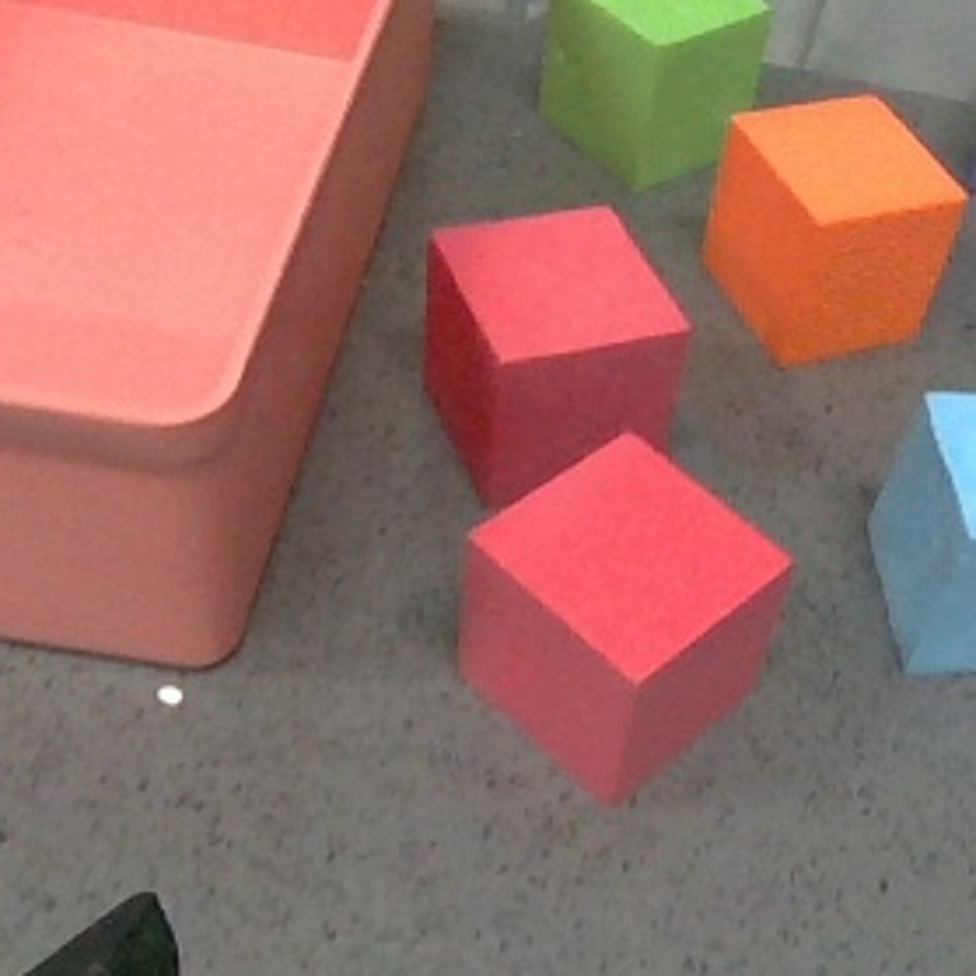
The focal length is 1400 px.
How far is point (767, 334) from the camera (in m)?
0.489
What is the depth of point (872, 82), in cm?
61.4
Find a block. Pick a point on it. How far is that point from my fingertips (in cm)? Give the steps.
Where the fingertips would meet: pixel (761, 953), depth ≈ 10.2 cm
Block: pixel (617, 592), depth ≈ 33.9 cm
Forward = object depth - fingertip depth = 33.9 - 10.2 = 23.7 cm
Right of the fingertips ≈ -1.1 cm
Down from the fingertips ≈ -4.4 cm
Distance = √(forward² + right² + down²) = √(23.7² + (-1.1)² + (-4.4)²) = 24.1 cm
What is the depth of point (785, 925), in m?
0.357
